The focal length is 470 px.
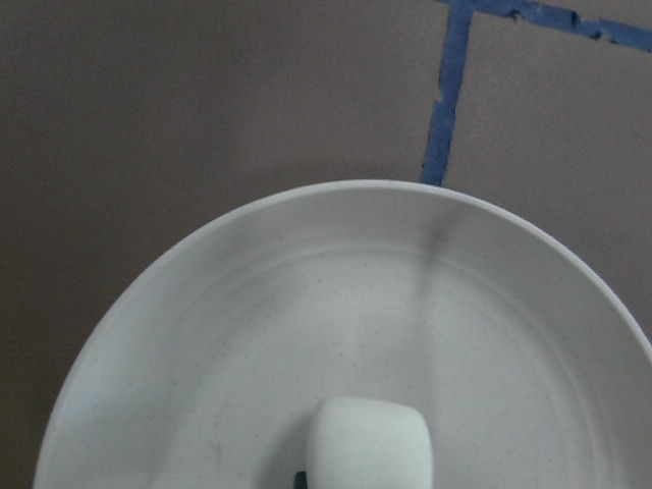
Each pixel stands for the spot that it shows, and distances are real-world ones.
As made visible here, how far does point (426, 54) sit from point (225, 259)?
11.5cm

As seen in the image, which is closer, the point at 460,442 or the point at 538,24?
the point at 460,442

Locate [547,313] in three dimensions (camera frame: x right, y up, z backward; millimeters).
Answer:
(78, -23, -168)

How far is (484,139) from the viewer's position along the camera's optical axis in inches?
7.37

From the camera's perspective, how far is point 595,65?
195 millimetres

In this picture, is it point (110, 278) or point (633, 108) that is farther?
point (633, 108)

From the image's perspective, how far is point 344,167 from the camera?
0.596ft

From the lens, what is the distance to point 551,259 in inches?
6.28

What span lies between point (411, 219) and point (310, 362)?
6.1 cm

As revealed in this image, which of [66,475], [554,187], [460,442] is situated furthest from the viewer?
[554,187]

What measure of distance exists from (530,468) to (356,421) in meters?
0.07

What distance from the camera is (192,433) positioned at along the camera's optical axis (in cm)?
15.9

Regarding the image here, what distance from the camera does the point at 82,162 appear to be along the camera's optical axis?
17.5 centimetres

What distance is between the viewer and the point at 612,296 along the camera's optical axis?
15.6 centimetres

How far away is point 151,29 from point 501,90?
0.460 ft

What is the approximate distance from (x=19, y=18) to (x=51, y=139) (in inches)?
1.98

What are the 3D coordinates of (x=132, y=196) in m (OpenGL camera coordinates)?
(-0.071, 0.019, -0.174)

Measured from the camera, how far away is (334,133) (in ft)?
0.60

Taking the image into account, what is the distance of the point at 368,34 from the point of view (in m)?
0.19

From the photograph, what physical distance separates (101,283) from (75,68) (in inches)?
3.26

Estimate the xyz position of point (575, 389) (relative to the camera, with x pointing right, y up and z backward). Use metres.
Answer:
(0.088, -0.051, -0.168)

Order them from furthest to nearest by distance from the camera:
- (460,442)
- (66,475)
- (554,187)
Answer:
(554,187), (460,442), (66,475)

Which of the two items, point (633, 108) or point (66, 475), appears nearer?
point (66, 475)
